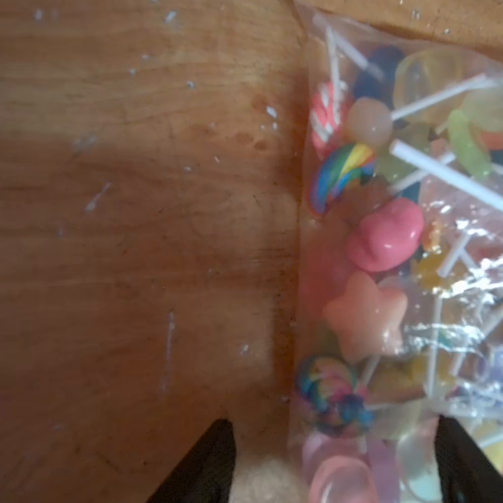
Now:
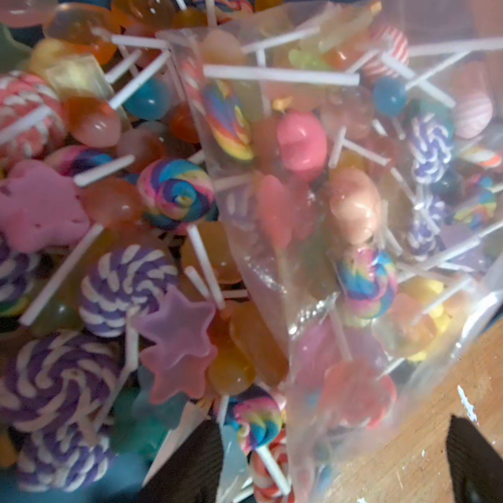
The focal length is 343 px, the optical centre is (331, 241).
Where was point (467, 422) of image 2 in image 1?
on the gripper
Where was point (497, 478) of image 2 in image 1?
on the gripper
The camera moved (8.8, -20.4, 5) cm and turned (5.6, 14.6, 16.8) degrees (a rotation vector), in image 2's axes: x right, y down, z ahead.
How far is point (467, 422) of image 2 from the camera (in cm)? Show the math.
Match in image 1: it moves with the camera, so can't triangulate
Estimated depth ≈ 8.8 cm
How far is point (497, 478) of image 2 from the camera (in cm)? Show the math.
Match in image 1: it moves with the camera, so can't triangulate
Estimated depth ≈ 7.0 cm
